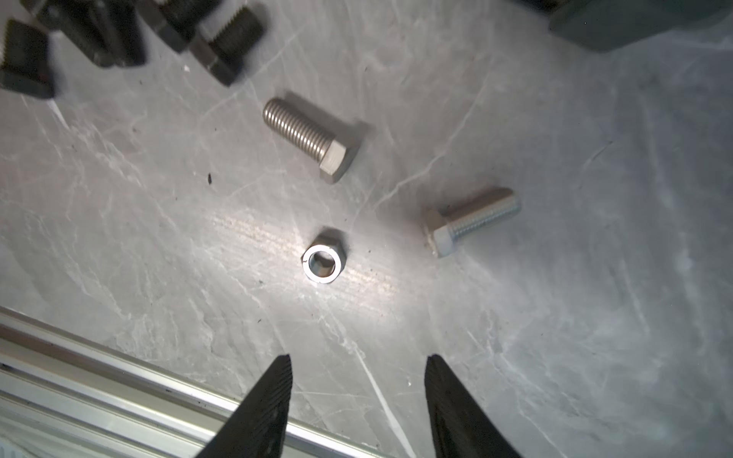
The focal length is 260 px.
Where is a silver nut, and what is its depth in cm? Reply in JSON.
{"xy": [324, 258], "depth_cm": 16.4}
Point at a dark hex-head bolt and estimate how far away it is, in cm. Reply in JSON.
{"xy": [171, 18], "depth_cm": 12.3}
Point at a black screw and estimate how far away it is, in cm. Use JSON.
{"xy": [220, 54], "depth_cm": 12.4}
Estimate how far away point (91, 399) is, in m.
0.216
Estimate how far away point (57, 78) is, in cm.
15.0
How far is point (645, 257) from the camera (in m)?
0.148
